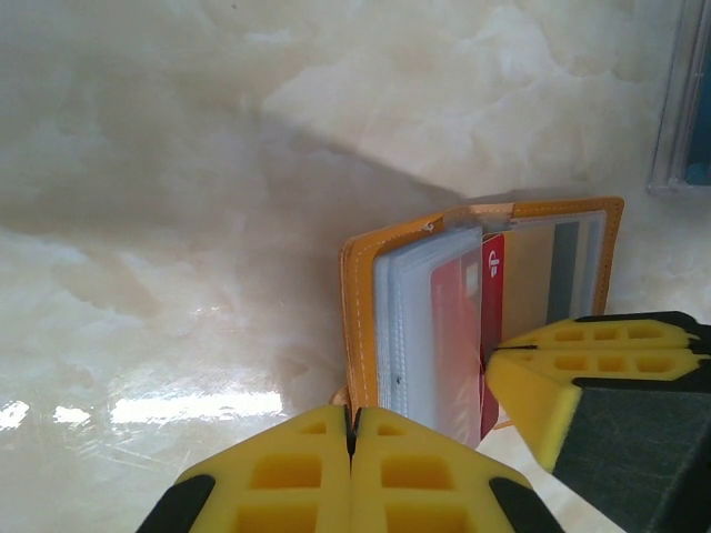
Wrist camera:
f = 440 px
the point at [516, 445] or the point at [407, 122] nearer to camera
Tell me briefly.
The nearer one is the point at [407, 122].
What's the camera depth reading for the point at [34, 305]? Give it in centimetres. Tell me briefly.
The depth is 12.2 centimeters.
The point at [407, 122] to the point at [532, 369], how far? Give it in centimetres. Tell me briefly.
~9.4 centimeters
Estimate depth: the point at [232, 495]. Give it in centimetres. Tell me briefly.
About 5.9 centimeters from the camera.
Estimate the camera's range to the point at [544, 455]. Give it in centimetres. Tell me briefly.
I'd estimate 14.2 centimeters.
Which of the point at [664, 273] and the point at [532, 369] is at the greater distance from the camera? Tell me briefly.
That's the point at [664, 273].
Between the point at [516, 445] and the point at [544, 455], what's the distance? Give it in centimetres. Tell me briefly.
Roughly 7.9 centimeters in a straight line.
